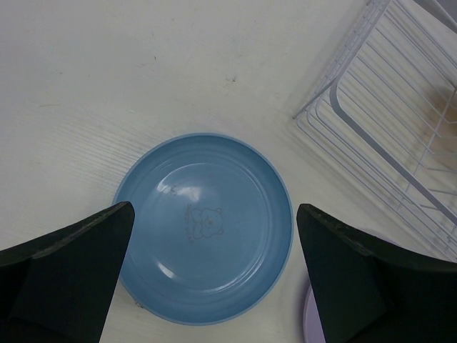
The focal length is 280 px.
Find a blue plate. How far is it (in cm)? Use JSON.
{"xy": [208, 250], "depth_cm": 30.8}
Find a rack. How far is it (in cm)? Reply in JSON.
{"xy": [380, 112], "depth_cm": 40.9}
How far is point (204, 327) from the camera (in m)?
0.301
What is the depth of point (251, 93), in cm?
34.6
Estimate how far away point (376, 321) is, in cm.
7.3
